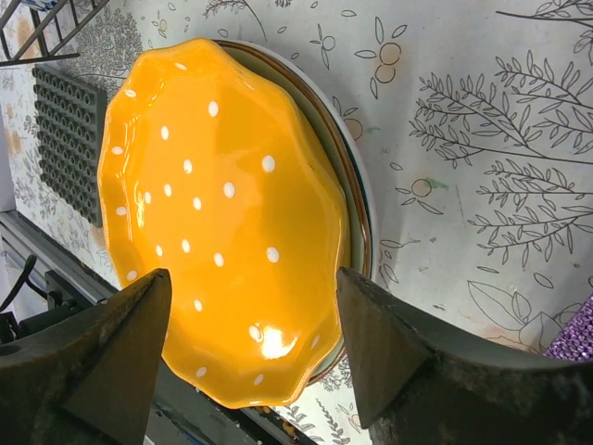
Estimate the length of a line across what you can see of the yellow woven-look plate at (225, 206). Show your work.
Physical size ≈ 18.1 cm
Edge pixels: (202, 40), (248, 405)
Size in pixels = √((248 - 202)² + (405 - 40)²) = 368 px
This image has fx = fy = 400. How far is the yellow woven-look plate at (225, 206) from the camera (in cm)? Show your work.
Distance from the camera = focal length · physical size / size in pixels = 400 · 18.1 / 368 = 19.7 cm
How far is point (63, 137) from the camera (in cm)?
38.2
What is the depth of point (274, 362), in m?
0.21
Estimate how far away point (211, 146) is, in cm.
20.9
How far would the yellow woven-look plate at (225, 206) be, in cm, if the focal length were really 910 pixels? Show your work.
Distance from the camera = focal length · physical size / size in pixels = 910 · 18.1 / 368 = 44.8 cm
